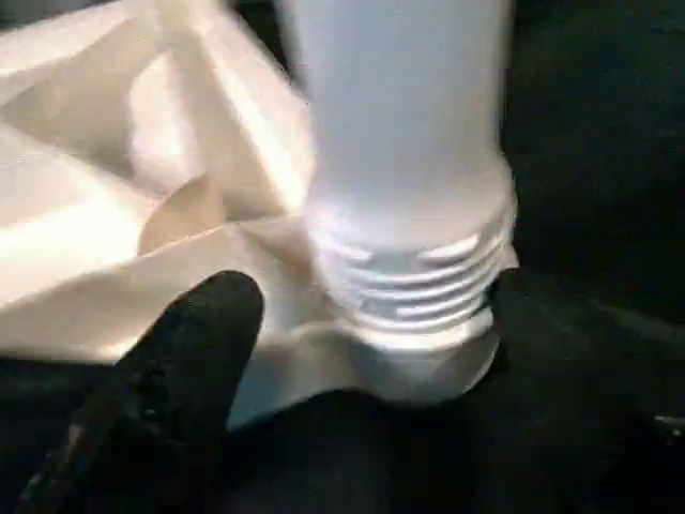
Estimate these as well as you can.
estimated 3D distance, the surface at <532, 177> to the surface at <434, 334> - 4.4 inches
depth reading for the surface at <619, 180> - 6.3 inches
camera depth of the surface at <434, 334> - 3.5 inches
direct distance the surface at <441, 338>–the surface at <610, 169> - 5.0 inches
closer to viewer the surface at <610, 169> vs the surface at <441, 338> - the surface at <441, 338>
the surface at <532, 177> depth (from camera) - 6.8 inches
